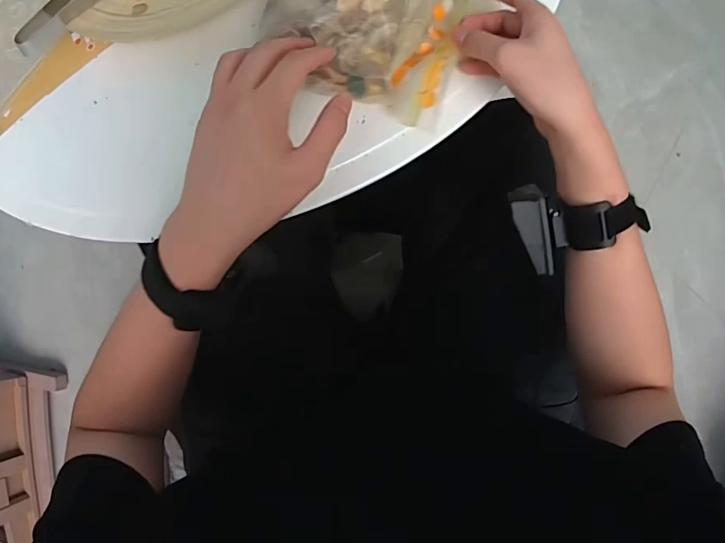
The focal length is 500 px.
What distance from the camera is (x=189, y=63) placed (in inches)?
15.60

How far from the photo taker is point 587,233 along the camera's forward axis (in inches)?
13.78

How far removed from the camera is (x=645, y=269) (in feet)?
1.137

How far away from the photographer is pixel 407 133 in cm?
39.7

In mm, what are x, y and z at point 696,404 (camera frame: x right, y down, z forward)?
(822, 350, 1008)

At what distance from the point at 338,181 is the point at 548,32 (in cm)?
20.6

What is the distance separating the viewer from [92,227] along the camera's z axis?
40.4 centimetres

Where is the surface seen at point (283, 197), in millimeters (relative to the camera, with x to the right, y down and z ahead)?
(-49, -46, 305)

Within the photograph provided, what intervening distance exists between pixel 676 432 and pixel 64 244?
1496mm

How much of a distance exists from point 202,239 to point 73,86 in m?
0.262

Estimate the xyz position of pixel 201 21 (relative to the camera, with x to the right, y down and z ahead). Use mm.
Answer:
(-142, -218, 384)

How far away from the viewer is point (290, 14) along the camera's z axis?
349 millimetres

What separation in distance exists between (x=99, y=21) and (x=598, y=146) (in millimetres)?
440

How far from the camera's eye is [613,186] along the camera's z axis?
327 mm

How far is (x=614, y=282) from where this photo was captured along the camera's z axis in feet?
1.127

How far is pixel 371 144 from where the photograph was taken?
1.314 feet

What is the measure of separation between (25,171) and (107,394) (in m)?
0.244
